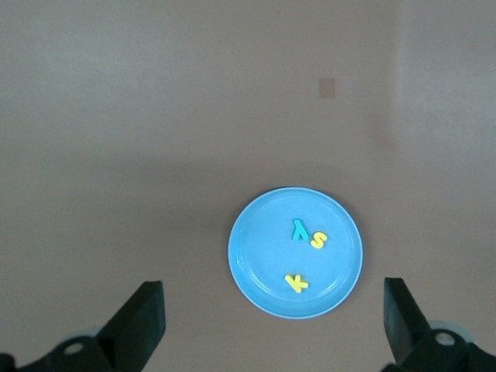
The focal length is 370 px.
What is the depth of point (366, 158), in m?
0.553
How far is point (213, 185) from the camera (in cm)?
56.9
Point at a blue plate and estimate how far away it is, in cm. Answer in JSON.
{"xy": [268, 251], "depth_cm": 56.4}
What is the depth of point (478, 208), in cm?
54.8
